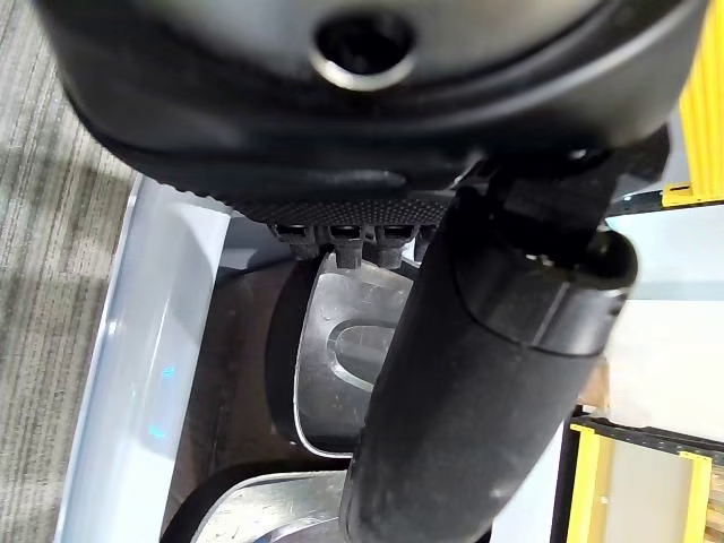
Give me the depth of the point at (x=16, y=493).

39.8 cm.

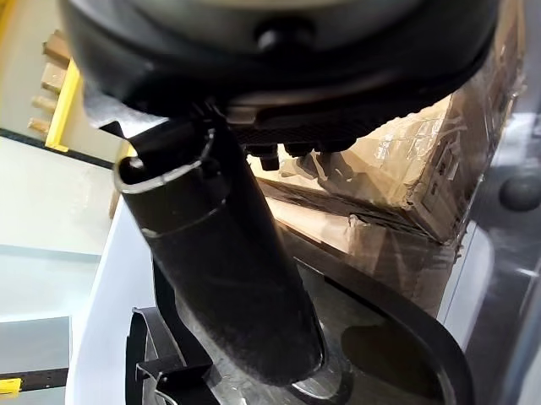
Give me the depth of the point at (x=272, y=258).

7.1 cm.

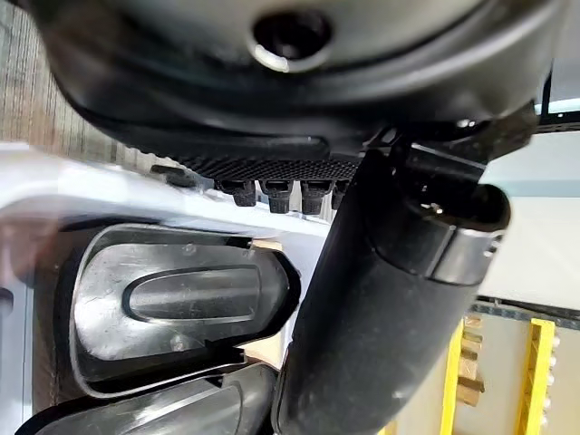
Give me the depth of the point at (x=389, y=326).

6.5 cm.

